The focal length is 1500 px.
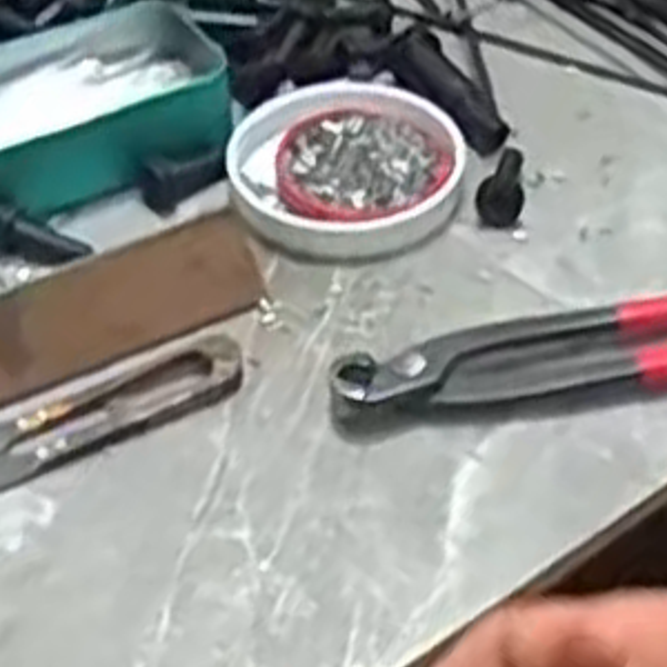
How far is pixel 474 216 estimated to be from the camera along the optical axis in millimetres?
575

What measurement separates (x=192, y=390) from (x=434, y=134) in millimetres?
159

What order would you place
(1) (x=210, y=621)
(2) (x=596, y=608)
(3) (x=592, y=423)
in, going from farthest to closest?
(3) (x=592, y=423) → (1) (x=210, y=621) → (2) (x=596, y=608)

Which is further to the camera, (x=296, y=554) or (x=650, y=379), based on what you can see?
(x=650, y=379)

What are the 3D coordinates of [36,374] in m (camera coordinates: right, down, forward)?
(-0.101, 0.014, 0.512)

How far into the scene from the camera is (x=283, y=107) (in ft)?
2.005

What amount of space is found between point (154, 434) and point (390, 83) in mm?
208

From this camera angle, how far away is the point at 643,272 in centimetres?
56.1

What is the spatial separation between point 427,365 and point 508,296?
0.064m

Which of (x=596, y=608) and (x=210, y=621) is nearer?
(x=596, y=608)

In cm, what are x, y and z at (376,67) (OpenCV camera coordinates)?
(1.8, -11.1, 63.9)

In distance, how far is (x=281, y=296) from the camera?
55.6 cm

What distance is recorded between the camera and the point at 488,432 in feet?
1.602

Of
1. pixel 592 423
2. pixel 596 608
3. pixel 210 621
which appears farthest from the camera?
pixel 592 423

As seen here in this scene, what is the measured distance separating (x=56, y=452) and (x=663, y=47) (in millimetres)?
328

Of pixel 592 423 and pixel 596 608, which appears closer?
pixel 596 608

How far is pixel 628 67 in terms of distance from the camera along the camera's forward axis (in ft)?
2.131

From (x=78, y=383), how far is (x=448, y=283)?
13.9 centimetres

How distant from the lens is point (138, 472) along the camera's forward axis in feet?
1.592

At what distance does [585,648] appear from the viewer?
347 mm

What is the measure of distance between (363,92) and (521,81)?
8.1 centimetres

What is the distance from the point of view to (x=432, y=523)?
46.5 centimetres

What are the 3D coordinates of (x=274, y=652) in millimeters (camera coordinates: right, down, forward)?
(-17, 93, 430)
